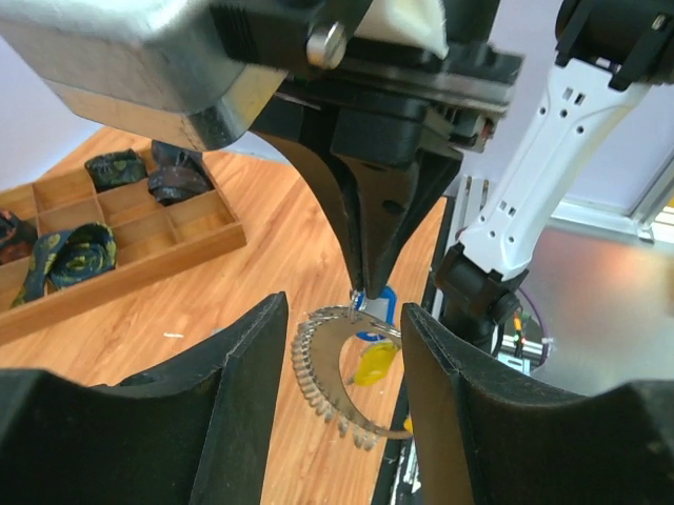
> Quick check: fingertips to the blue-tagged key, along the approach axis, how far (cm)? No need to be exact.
4 cm
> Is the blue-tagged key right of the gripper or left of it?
Right
